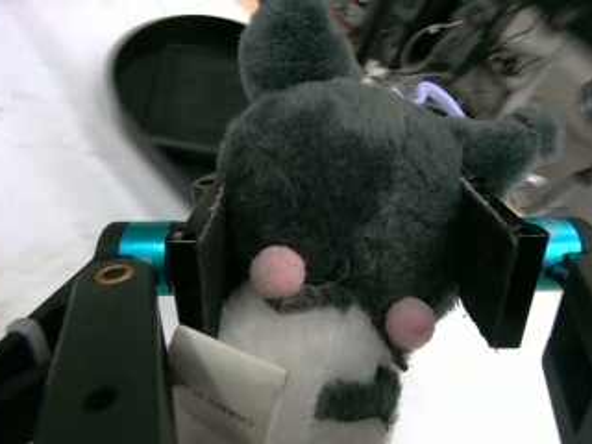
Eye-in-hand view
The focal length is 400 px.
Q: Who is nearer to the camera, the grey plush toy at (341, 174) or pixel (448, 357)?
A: grey plush toy at (341, 174)
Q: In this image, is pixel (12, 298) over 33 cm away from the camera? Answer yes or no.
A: no
